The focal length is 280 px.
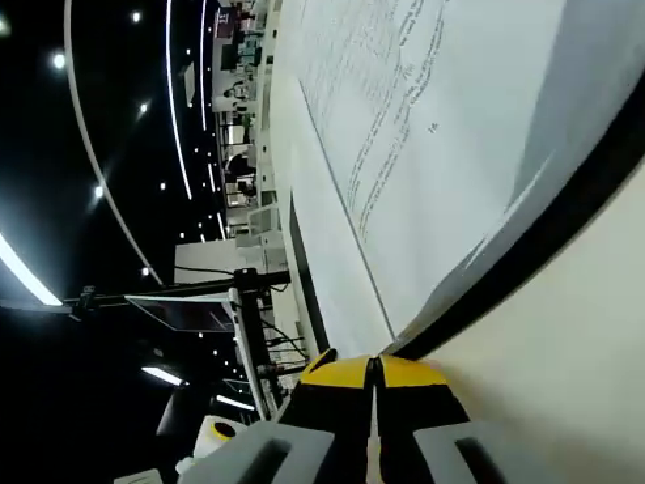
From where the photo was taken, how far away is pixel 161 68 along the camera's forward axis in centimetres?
360.4

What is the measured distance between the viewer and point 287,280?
28.84 inches

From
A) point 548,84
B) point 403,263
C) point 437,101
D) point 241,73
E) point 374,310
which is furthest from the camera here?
point 241,73

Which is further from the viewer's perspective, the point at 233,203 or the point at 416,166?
the point at 233,203

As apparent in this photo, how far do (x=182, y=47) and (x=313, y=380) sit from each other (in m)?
6.738

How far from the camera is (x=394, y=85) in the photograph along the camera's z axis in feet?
0.271

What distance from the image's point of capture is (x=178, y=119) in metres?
4.676

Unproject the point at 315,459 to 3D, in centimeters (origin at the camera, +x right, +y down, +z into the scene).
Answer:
(-0.4, 4.9, 4.8)

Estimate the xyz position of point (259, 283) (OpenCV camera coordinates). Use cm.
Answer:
(-16.2, 10.4, 69.1)

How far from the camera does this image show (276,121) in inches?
25.95

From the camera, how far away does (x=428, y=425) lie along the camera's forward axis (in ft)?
0.196

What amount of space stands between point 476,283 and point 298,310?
20.18 inches

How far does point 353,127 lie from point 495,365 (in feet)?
0.388

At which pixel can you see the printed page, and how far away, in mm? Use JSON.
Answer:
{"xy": [462, 75], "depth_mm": 50}

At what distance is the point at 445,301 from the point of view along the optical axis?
81 mm

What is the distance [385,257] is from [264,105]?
2.809 meters

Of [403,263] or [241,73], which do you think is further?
[241,73]

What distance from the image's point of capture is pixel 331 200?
18.2 cm
